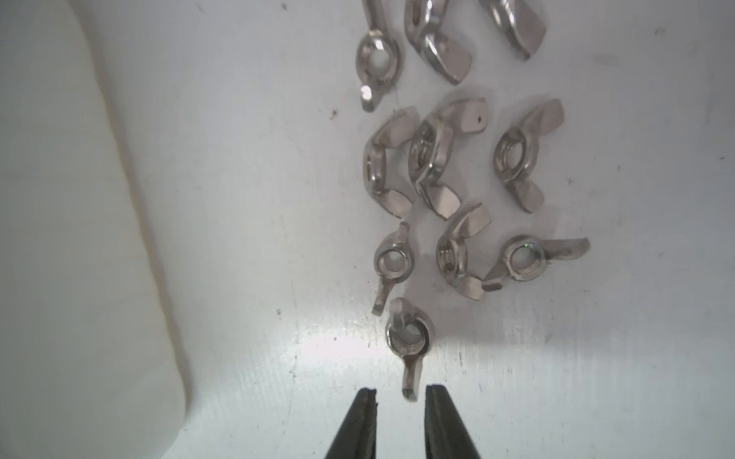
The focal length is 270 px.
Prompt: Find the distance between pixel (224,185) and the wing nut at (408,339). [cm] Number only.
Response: 10

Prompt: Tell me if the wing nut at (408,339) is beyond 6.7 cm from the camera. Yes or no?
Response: Yes.

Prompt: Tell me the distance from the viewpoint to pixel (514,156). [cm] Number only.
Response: 9

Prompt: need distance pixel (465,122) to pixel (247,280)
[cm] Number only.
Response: 11

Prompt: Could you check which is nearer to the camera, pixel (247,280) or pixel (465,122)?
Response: pixel (465,122)

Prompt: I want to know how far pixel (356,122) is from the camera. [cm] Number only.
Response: 10

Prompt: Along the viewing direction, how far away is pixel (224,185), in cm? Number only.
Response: 11

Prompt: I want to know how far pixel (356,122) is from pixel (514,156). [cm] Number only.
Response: 6

